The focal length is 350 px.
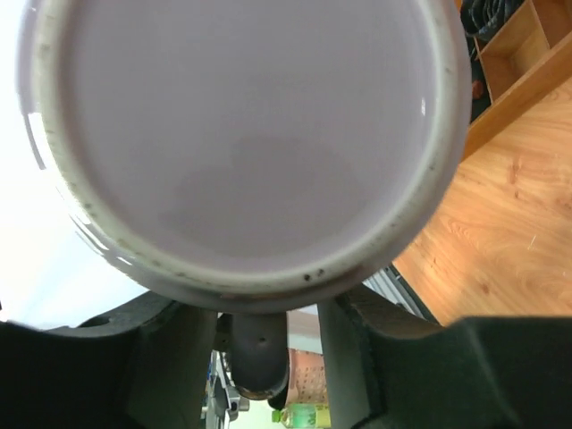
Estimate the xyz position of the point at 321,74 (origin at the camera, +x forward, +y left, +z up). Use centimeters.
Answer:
(8.0, -0.9, 3.2)

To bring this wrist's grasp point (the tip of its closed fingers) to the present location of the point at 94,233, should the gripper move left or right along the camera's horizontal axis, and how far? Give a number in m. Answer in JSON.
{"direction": "left", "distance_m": 0.034}

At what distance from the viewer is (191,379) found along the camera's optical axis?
0.10 metres

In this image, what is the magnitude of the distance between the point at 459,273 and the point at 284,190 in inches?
22.38

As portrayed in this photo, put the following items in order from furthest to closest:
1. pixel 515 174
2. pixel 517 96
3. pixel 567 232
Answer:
pixel 515 174, pixel 517 96, pixel 567 232

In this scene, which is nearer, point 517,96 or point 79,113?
point 79,113

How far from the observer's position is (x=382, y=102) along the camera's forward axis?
0.08 meters

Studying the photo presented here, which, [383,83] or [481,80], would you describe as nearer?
[383,83]

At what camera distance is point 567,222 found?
0.39 metres

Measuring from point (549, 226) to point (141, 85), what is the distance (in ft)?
1.58

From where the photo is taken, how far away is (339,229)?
8.2 cm

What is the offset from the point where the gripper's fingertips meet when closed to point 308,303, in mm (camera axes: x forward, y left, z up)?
(-66, -12, -2)

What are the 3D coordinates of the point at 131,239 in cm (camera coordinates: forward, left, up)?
(7.6, 3.3, -0.6)

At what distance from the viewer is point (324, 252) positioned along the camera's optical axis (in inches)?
3.17

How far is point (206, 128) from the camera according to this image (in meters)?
0.08

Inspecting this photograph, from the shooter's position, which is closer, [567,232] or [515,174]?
[567,232]

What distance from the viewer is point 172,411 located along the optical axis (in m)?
0.08

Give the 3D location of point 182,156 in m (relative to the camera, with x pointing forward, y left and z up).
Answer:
(0.079, 0.023, 0.013)

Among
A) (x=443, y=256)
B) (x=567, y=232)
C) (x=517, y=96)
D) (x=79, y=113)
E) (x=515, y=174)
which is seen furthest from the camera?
(x=443, y=256)

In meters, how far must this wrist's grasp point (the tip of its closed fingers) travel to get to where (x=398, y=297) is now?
0.69

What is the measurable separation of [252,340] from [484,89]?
1.630ft

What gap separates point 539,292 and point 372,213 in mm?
451

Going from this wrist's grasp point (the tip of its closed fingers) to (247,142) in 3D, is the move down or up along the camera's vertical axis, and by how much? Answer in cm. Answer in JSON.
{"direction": "up", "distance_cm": 3.6}

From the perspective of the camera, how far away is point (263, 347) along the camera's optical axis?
97 mm

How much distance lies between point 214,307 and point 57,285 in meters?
0.90

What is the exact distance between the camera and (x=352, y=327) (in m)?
0.07
